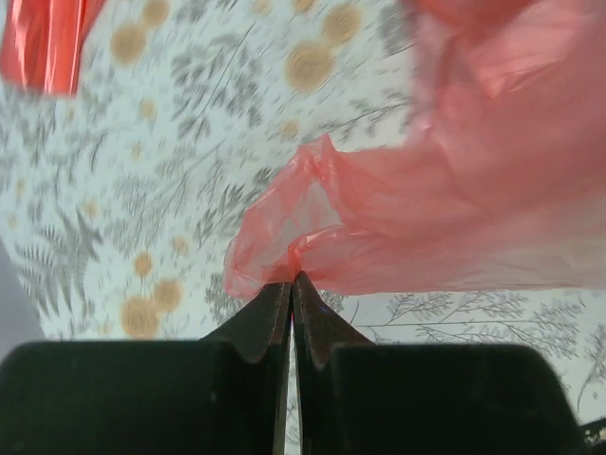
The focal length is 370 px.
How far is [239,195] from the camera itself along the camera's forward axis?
1.067 ft

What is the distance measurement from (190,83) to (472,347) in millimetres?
352

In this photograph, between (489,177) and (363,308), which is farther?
(363,308)

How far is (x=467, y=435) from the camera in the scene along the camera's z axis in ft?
0.095

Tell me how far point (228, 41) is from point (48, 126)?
0.703ft

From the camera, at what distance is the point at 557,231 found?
257mm

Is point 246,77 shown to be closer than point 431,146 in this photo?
No

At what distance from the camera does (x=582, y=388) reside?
0.861 ft

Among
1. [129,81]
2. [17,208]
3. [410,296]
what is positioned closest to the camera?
[410,296]

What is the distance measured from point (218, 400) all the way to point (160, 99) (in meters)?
0.362

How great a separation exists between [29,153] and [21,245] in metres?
0.100

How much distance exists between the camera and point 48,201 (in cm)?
38.2

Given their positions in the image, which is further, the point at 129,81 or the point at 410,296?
the point at 129,81

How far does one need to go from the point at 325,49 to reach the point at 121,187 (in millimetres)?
228

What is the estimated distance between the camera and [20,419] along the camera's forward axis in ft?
0.095

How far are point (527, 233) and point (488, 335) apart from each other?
0.081m

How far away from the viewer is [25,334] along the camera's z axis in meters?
0.402

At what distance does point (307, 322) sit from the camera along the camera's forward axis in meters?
0.089

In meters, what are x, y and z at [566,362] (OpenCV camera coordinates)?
(0.187, 0.096, 0.264)

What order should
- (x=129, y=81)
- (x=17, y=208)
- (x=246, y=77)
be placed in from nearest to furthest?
(x=246, y=77) < (x=129, y=81) < (x=17, y=208)

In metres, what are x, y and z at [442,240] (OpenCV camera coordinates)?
(0.097, 0.009, 0.261)

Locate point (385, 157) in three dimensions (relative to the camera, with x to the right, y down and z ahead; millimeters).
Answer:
(64, -55, 291)

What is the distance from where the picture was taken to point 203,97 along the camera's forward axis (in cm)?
33.2
